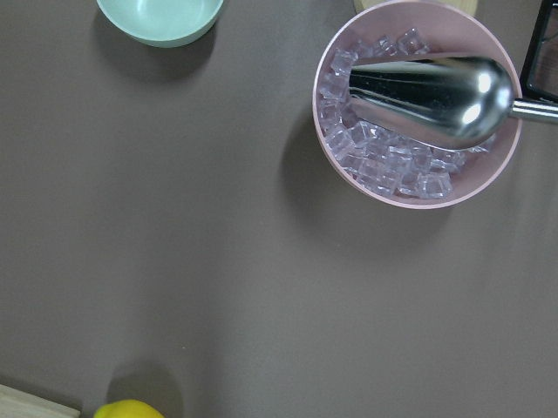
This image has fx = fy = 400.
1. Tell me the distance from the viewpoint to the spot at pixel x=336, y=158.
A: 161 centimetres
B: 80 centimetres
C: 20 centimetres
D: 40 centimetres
D
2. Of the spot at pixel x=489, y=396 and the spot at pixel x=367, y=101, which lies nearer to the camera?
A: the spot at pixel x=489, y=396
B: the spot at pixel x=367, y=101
B
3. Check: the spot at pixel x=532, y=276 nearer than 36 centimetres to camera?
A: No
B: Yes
A
